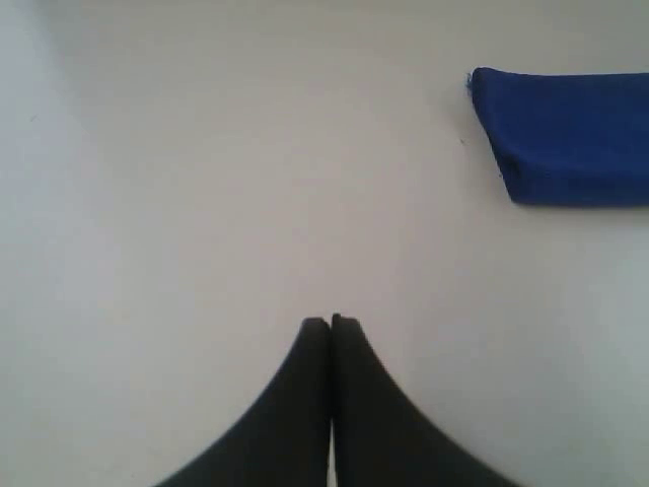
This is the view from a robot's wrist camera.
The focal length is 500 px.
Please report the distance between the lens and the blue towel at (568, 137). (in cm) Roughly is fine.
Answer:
38 cm
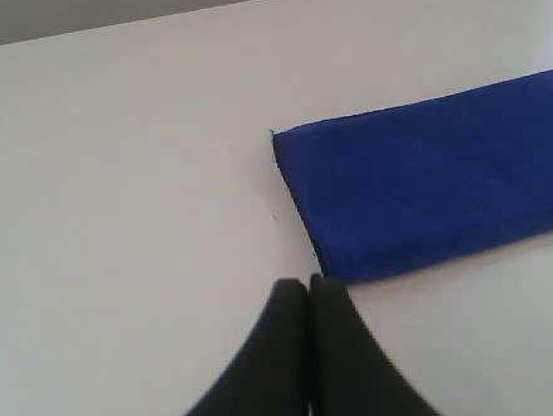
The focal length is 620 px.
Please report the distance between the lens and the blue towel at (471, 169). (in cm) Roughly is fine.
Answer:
50 cm
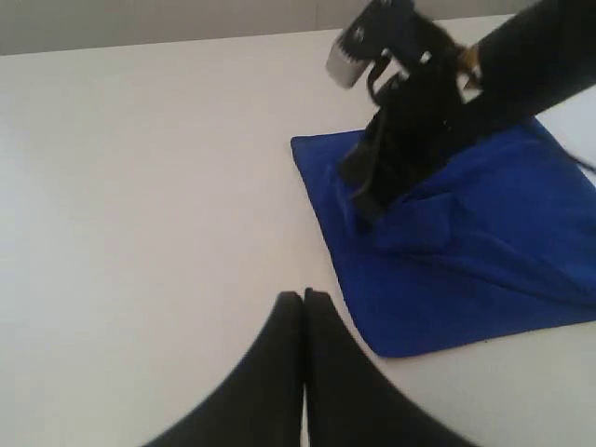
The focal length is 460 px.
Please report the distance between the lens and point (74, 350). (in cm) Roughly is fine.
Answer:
38 cm
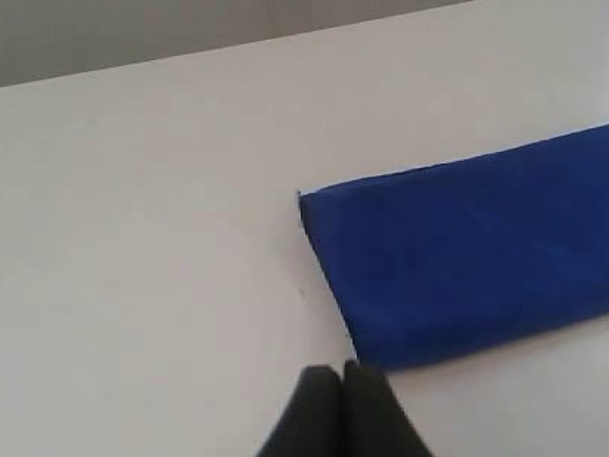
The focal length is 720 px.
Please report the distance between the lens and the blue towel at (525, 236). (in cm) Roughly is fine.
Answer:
50 cm
